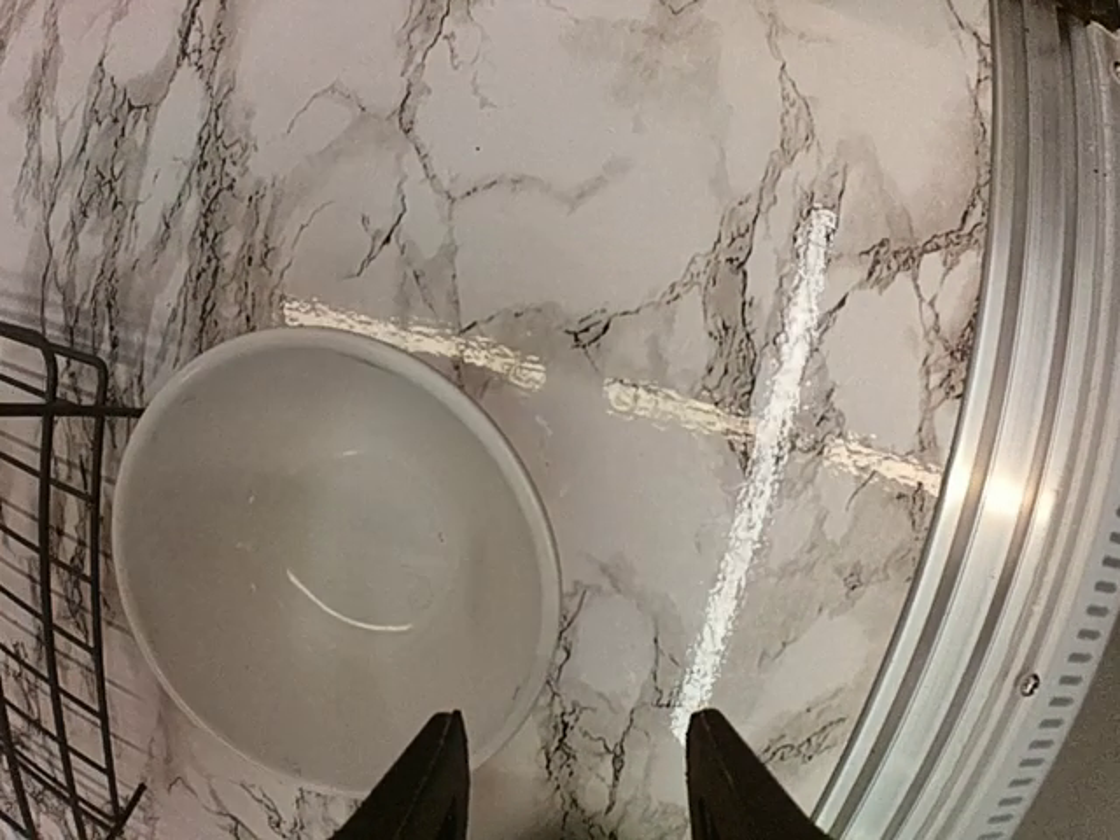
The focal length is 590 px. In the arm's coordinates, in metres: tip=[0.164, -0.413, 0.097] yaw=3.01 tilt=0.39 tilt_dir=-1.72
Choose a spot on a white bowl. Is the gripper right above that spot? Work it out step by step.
White bowl: pixel (336, 550)
Spot straight below the gripper: (576, 596)
Offset right in the picture ≈ -0.073 m
Offset up in the picture ≈ 0.017 m
Picture right, in the arm's axes = (cos(yaw), sin(yaw)) = (cos(3.01), sin(3.01)) = (-0.991, 0.131)
Picture up, in the arm's axes = (-sin(yaw), cos(yaw)) = (-0.131, -0.991)
Move = offset right × picture right + offset up × picture up = -0.073 × (-0.991, 0.131) + 0.017 × (-0.131, -0.991) = (0.070, -0.026) m
Target = tip + move = (0.164, -0.413) + (0.070, -0.026) = (0.234, -0.439) m
Length of the move = √(0.070² + (-0.026)²) = 0.075 m
Lined up (within 0.02 m)? 0.075 ≥ 0.02, so no
